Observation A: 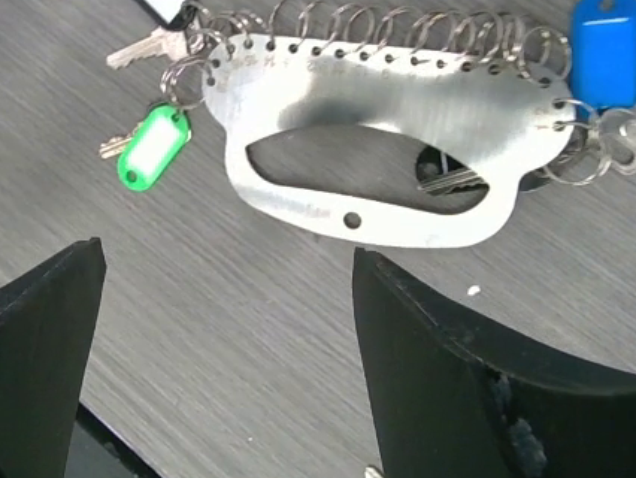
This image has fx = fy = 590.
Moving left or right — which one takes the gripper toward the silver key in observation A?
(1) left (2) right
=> 1
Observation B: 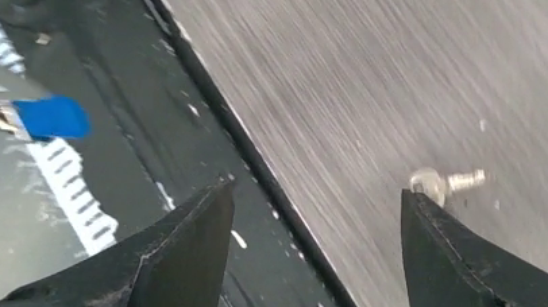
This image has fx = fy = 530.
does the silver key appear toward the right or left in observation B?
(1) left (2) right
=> 2
